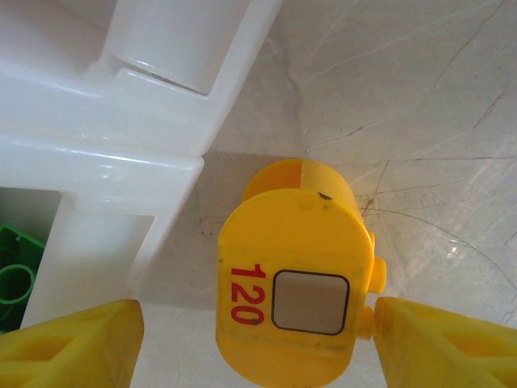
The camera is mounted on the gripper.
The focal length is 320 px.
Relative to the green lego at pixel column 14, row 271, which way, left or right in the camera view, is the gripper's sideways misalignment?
Right

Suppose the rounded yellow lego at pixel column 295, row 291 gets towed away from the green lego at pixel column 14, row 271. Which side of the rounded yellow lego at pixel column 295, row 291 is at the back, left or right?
Left

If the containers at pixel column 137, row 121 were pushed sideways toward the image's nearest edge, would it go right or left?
Left

